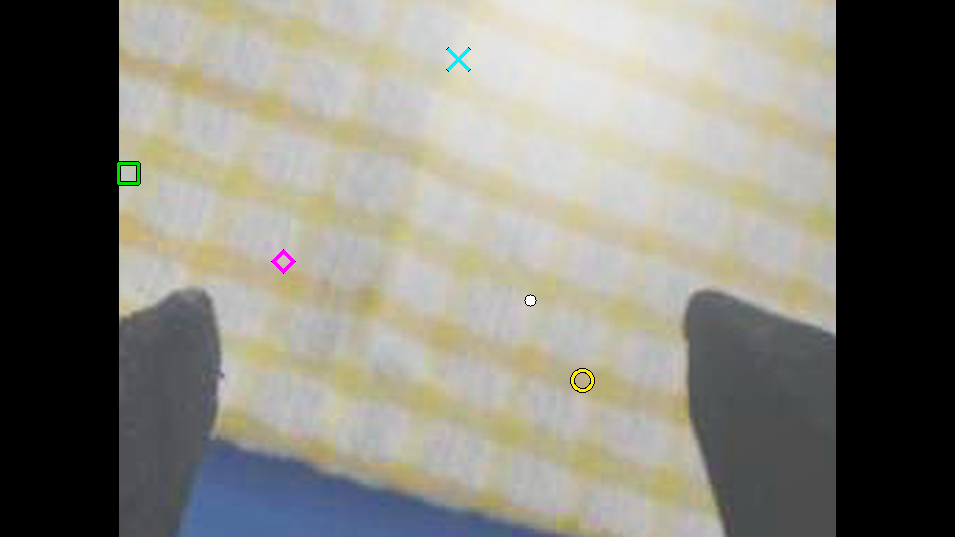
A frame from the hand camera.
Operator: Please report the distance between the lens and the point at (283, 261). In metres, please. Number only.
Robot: 0.278
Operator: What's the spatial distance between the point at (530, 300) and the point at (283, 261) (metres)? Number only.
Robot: 0.040
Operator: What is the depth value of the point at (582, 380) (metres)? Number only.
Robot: 0.282
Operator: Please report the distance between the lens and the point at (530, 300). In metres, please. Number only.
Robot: 0.284
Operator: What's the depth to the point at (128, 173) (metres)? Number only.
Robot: 0.276
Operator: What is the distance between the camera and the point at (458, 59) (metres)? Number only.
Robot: 0.290
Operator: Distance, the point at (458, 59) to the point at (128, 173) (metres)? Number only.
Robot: 0.057
